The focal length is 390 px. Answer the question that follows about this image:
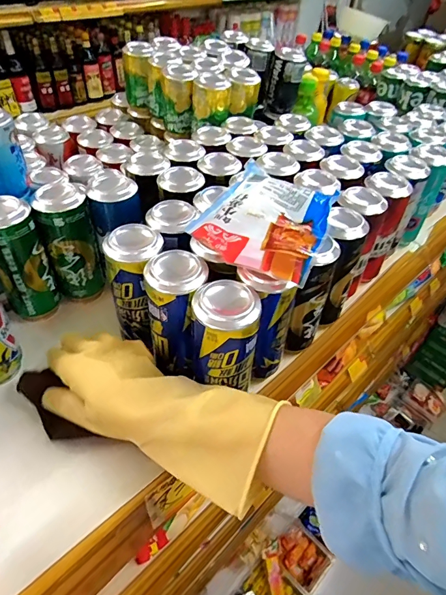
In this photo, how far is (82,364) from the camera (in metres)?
0.387

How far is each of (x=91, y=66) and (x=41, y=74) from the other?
226mm

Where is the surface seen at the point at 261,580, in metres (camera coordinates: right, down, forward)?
(0.134, 0.992, 1.358)

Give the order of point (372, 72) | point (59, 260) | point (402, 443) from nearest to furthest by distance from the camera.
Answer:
point (402, 443) < point (59, 260) < point (372, 72)

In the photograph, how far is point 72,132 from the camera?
2.419 ft

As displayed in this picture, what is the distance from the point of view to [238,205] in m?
0.419

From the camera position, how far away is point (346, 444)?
282mm

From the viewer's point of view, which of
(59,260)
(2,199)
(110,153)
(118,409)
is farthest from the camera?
(110,153)

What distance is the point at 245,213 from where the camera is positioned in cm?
41.3

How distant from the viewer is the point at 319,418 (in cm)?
31.0

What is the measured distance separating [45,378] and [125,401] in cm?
14.0

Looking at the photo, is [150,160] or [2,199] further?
[150,160]

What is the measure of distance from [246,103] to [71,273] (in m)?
0.438

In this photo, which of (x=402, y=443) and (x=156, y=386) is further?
(x=156, y=386)

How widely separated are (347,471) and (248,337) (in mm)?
134

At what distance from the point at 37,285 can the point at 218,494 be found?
0.349 meters

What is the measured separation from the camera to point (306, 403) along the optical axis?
0.740 m

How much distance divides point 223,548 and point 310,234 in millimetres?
1341

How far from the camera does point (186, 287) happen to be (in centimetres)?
37.9

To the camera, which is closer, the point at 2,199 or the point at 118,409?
the point at 118,409

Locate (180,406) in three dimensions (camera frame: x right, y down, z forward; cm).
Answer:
(-3.8, 9.8, 34.7)

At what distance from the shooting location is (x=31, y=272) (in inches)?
19.48

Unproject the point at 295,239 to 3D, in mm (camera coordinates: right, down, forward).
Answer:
(73, -58, 392)
